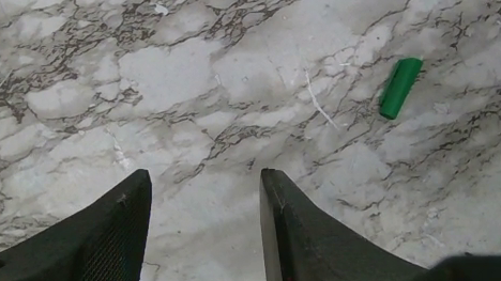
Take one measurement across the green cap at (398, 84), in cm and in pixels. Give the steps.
Actual size ≈ 4.1 cm
Edges: (384, 115), (412, 58)
Apparent size = sqrt((412 - 384)^2 + (115 - 58)^2) = 64 px
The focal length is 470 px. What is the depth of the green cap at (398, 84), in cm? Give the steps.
Distance from the camera = focal length * actual size / apparent size = 470 * 4.1 / 64 = 30.1 cm
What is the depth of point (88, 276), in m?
0.08
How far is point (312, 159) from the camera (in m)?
0.29
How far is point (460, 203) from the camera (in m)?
0.30
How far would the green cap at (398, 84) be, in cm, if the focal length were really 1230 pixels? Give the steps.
Distance from the camera = focal length * actual size / apparent size = 1230 * 4.1 / 64 = 78.8 cm
